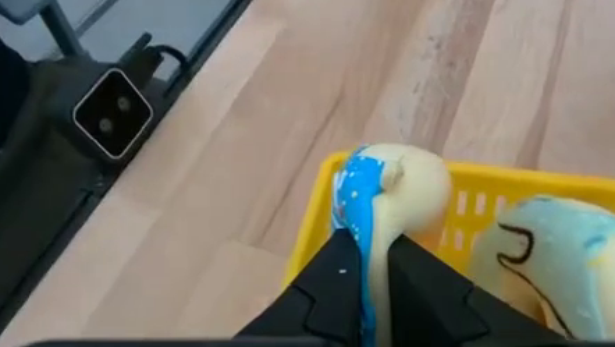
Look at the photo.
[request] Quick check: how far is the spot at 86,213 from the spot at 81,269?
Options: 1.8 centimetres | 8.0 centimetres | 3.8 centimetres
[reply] 3.8 centimetres
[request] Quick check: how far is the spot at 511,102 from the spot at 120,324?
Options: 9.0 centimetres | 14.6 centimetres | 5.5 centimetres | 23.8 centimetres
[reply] 23.8 centimetres
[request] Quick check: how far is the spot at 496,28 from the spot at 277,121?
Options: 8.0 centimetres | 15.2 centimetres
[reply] 15.2 centimetres
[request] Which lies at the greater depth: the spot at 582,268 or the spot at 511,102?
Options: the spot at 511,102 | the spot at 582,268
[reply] the spot at 511,102
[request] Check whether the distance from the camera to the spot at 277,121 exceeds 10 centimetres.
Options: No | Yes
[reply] Yes
